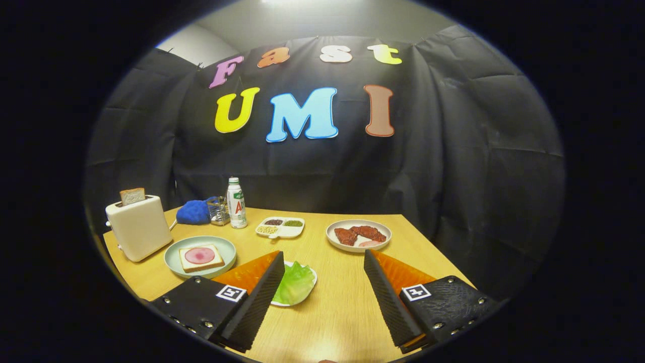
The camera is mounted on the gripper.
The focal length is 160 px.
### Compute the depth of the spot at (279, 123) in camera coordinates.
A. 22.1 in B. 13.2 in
A

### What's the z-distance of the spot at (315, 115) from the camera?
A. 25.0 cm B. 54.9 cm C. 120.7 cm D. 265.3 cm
B

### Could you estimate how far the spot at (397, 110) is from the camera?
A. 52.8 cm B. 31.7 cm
A

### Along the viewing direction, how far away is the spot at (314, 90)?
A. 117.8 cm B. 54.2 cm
B

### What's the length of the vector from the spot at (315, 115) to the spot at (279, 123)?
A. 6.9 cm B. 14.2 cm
B

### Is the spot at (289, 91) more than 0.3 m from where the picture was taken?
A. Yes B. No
A

